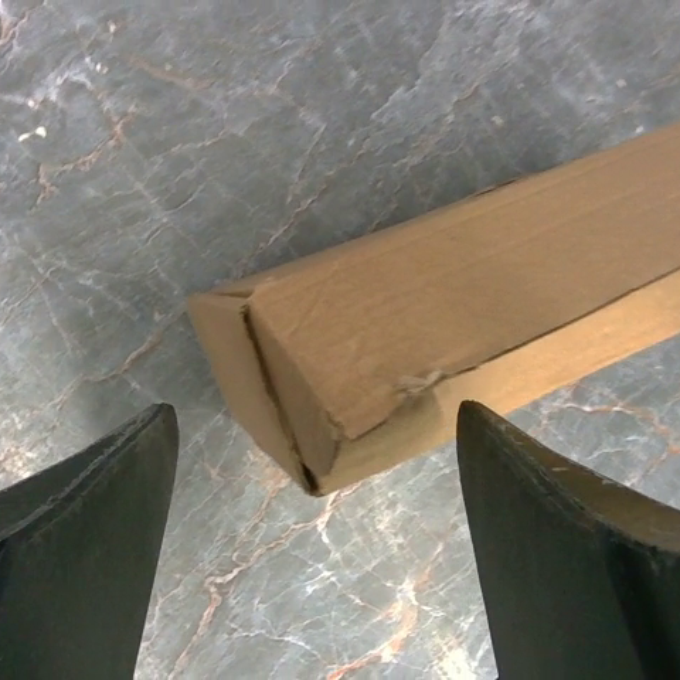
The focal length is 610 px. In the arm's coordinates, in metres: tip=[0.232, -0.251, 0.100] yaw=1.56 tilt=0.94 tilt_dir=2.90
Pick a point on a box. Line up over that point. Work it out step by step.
Box: pixel (499, 296)
Where the gripper would land: (314, 418)
Offset right in the picture ~ 0.042 m
Offset up in the picture ~ 0.029 m
Picture right, in the arm's axes = (cos(yaw), sin(yaw)) = (cos(1.56), sin(1.56)) = (0.011, 1.000)
Picture up, in the arm's axes = (-sin(yaw), cos(yaw)) = (-1.000, 0.011)
Move = offset right * picture right + offset up * picture up = 0.042 * (0.011, 1.000) + 0.029 * (-1.000, 0.011) = (-0.029, 0.042) m
Goal = tip + move = (0.232, -0.251) + (-0.029, 0.042) = (0.203, -0.209) m
Distance to move = sqrt((-0.029)**2 + 0.042**2) = 0.051 m
Lined up already (within 0.02 m)? 0.051 >= 0.02, so no
